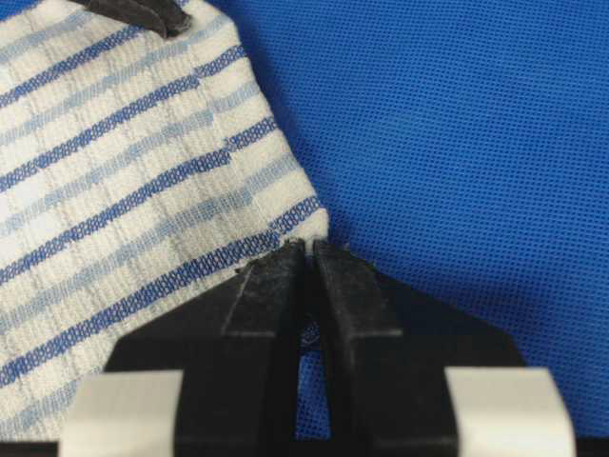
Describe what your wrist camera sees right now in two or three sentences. A pale cloth with blue stripes lies across the left side of a blue woven surface. My black gripper fingers, with white parts at the bottom of the view, reach in at the cloth's corner. Another dark object, only partly visible, touches the cloth near the top left.
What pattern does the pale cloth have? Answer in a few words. Dark and light blue stripes
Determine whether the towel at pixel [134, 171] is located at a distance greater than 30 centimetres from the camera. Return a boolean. False
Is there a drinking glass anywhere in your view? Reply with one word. No
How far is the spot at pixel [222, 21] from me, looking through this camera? 18.3 centimetres.
